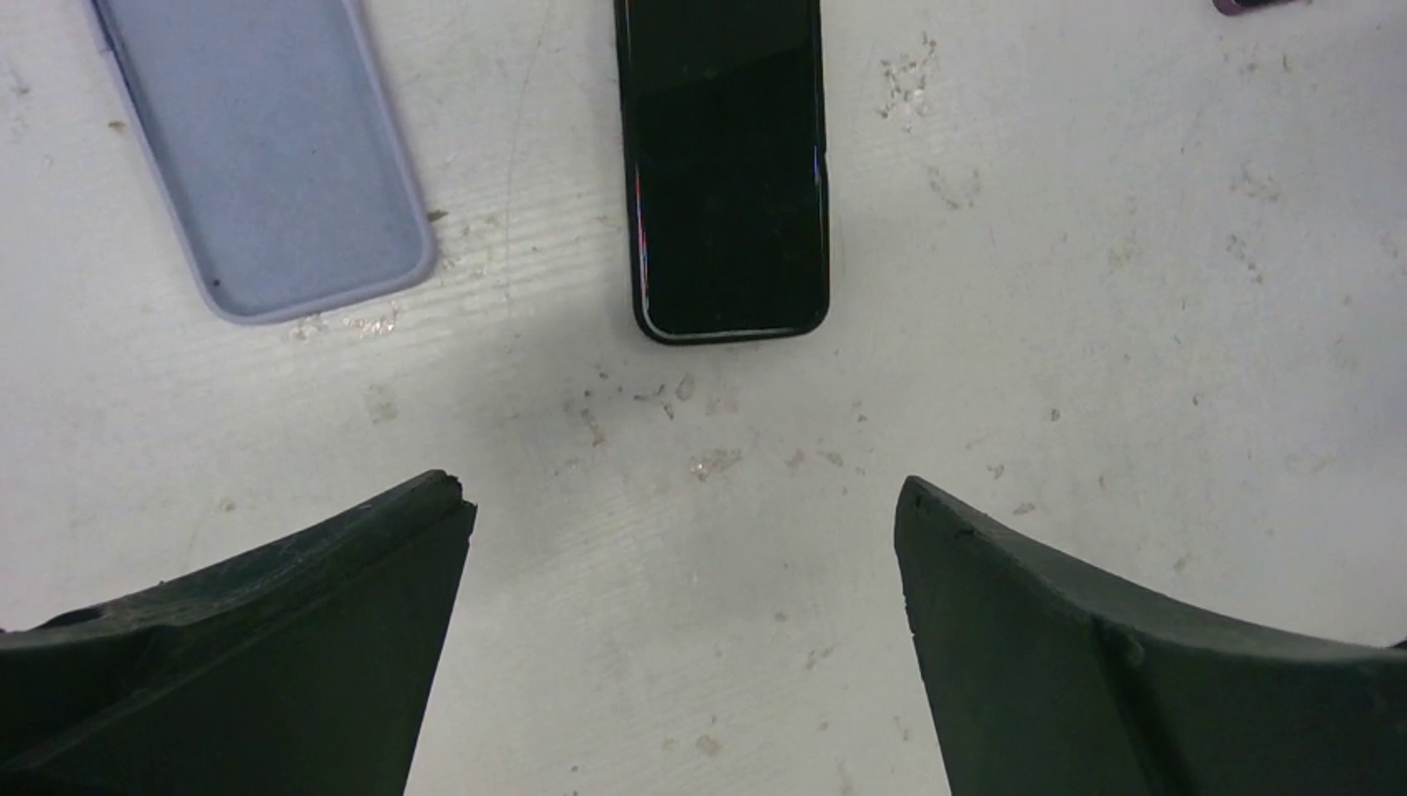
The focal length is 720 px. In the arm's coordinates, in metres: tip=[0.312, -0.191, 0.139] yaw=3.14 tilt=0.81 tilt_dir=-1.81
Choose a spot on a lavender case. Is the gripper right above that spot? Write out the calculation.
Lavender case: at (246, 73)
Where the gripper would land: (609, 415)
Gap right in the picture ≈ -0.119 m
Gap up in the picture ≈ 0.117 m
Picture right, in the arm's axes = (cos(yaw), sin(yaw)) = (cos(3.14), sin(3.14)) = (-1.000, 0.002)
Picture up, in the arm's axes = (-sin(yaw), cos(yaw)) = (-0.002, -1.000)
Move = gap right · picture right + gap up · picture up = -0.119 · (-1.000, 0.002) + 0.117 · (-0.002, -1.000) = (0.119, -0.117) m
Target = tip + move = (0.312, -0.191) + (0.119, -0.117) = (0.431, -0.308) m
Length of the move = √(0.119² + (-0.117)²) = 0.167 m
Lined up (within 0.02 m)? 0.167 ≥ 0.02, so no
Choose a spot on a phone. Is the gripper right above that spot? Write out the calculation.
Phone: at (720, 57)
Where the gripper would land: (609, 415)
Gap right in the picture ≈ 0.039 m
Gap up in the picture ≈ 0.131 m
Picture right, in the arm's axes = (cos(yaw), sin(yaw)) = (cos(3.14), sin(3.14)) = (-1.000, 0.002)
Picture up, in the arm's axes = (-sin(yaw), cos(yaw)) = (-0.002, -1.000)
Move = gap right · picture right + gap up · picture up = 0.039 · (-1.000, 0.002) + 0.131 · (-0.002, -1.000) = (-0.039, -0.131) m
Target = tip + move = (0.312, -0.191) + (-0.039, -0.131) = (0.273, -0.322) m
Length of the move = √((-0.039)² + (-0.131)²) = 0.137 m
Lined up (within 0.02 m)? 0.137 ≥ 0.02, so no
